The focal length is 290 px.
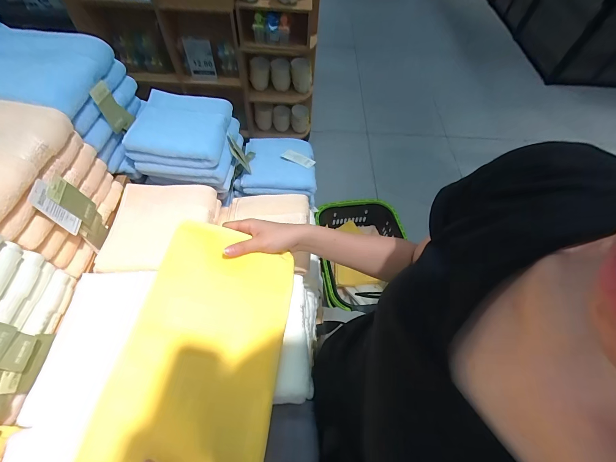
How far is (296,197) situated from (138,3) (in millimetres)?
1448

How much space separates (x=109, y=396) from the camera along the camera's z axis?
30.5cm

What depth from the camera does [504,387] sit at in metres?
0.184

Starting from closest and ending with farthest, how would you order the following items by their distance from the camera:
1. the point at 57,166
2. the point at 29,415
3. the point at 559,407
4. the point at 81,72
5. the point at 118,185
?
the point at 559,407, the point at 29,415, the point at 57,166, the point at 81,72, the point at 118,185

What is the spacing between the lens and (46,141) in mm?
377

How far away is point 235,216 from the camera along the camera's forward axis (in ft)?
1.929

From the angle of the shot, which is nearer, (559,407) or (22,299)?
(559,407)

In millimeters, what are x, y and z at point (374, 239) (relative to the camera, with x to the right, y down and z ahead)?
(107, 13, 472)

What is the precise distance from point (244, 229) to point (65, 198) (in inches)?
9.64

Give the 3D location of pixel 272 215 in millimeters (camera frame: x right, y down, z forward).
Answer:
(-72, -32, 597)

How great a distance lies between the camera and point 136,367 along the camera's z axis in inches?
13.08

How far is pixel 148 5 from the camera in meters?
1.350

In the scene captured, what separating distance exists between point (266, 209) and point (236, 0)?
1.335m

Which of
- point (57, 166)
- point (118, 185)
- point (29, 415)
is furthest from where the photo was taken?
point (118, 185)

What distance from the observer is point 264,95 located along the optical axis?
1772mm

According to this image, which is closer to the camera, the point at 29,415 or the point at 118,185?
the point at 29,415

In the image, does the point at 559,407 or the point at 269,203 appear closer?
the point at 559,407

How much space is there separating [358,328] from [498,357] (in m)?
0.244

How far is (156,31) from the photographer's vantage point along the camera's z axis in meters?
1.516

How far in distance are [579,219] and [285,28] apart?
1.662 metres

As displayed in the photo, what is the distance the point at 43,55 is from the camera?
44.8 cm

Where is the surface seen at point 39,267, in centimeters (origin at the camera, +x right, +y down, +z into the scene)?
(-34.2, 4.6, 37.3)

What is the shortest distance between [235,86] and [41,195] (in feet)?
5.247
